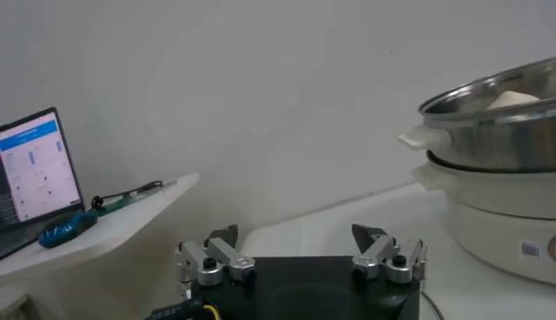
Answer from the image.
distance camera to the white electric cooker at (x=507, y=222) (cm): 33
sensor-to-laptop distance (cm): 67
